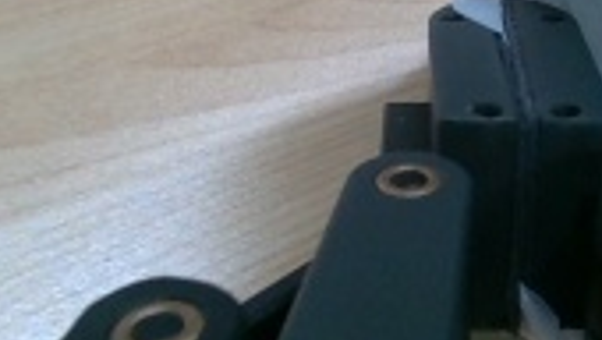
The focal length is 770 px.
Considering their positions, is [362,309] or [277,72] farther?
[277,72]

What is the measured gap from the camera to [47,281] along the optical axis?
16.5 centimetres

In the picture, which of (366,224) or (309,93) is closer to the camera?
(366,224)

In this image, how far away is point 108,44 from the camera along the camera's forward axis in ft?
0.622

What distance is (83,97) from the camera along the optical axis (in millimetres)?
183

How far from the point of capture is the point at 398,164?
0.081m

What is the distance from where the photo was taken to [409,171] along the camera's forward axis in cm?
8.0

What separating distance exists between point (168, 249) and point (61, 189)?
0.025m

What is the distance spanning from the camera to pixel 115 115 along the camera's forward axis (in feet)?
0.599

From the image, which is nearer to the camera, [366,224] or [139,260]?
[366,224]

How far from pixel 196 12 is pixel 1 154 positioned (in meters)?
0.057

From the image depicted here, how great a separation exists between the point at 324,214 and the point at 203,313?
0.118 m

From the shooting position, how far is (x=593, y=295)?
8.2 cm

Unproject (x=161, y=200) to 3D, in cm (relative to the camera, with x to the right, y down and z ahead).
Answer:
(-2.9, 0.6, 17.7)

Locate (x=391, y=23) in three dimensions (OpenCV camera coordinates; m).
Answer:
(0.026, -0.042, 0.214)

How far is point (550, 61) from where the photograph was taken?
97 millimetres

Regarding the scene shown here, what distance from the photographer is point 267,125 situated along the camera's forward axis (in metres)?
0.191

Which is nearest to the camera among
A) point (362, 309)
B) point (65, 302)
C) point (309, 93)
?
point (362, 309)

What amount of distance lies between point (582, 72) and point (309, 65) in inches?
4.45

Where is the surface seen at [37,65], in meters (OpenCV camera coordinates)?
(-0.058, -0.024, 0.183)

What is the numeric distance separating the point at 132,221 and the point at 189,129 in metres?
0.025

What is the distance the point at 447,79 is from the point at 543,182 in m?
0.018

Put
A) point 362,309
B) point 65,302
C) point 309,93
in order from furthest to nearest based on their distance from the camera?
point 309,93 > point 65,302 > point 362,309
